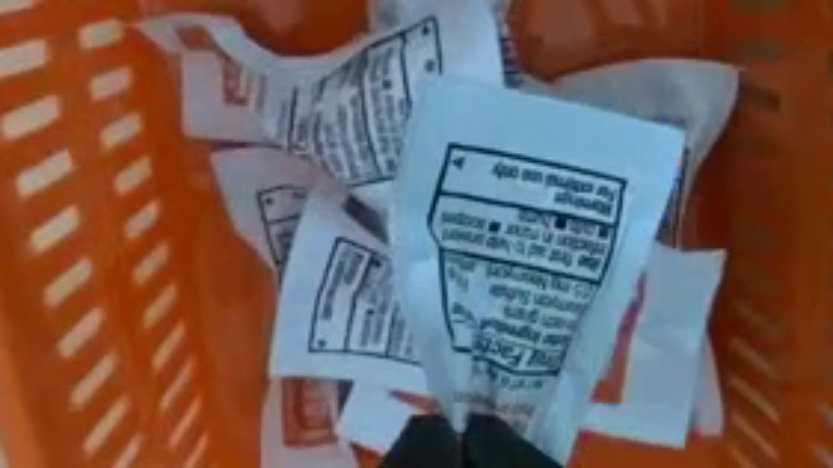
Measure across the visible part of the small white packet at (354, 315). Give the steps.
True size ~ 2.4 cm
Opposite edges: (347, 378), (366, 225)
Apparent size = sqrt((366 - 347)**2 + (378 - 225)**2) = 154 px
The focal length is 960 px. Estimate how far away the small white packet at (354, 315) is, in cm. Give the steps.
Distance from the camera = focal length * true size / apparent size = 960 * 2.4 / 154 = 15.0 cm
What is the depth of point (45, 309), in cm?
11.5
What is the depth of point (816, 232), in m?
0.130
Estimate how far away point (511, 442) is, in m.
0.096
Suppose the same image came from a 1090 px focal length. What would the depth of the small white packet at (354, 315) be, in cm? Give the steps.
Distance from the camera = focal length * true size / apparent size = 1090 * 2.4 / 154 = 17.0 cm
